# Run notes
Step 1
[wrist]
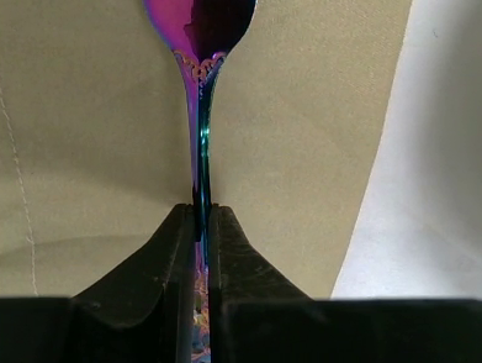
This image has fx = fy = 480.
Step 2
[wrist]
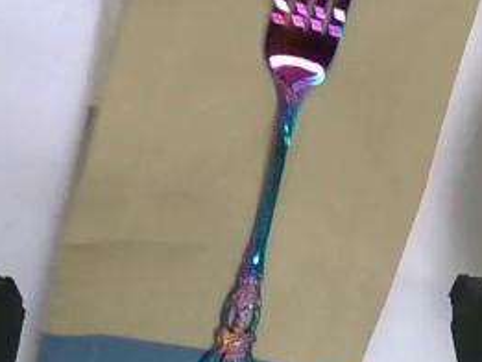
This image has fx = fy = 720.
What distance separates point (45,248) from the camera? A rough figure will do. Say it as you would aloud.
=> twenty-seven centimetres
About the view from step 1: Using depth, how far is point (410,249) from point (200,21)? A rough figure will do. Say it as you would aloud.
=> eleven centimetres
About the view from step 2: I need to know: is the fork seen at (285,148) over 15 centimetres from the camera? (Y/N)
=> Y
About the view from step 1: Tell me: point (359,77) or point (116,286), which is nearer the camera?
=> point (116,286)
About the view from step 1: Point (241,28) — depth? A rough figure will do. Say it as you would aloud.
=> eleven centimetres
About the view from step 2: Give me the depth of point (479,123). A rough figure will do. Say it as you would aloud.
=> twenty-eight centimetres
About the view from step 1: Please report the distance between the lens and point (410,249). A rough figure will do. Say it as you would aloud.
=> eighteen centimetres
